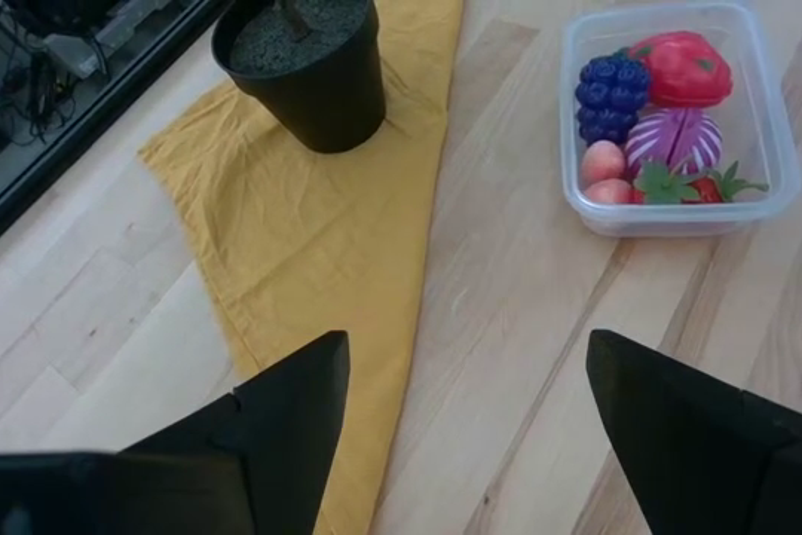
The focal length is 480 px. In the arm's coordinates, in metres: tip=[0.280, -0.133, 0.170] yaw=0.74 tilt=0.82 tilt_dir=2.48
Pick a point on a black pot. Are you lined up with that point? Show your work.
Black pot: at (324, 98)
Where the gripper would land if lowered straight down: (503, 446)
Error right in the picture ≈ -0.106 m
Error up in the picture ≈ 0.224 m
Picture right, in the arm's axes = (cos(yaw), sin(yaw)) = (cos(0.74), sin(0.74)) = (0.738, 0.674)
Picture up, in the arm's axes = (-sin(yaw), cos(yaw)) = (-0.674, 0.738)
Move = error right × picture right + error up × picture up = -0.106 × (0.738, 0.674) + 0.224 × (-0.674, 0.738) = (-0.229, 0.094) m
Goal = tip + move = (0.280, -0.133) + (-0.229, 0.094) = (0.051, -0.039) m
Distance to move = √((-0.229)² + 0.094²) = 0.248 m
Lined up (within 0.02 m)? 0.248 ≥ 0.02, so no
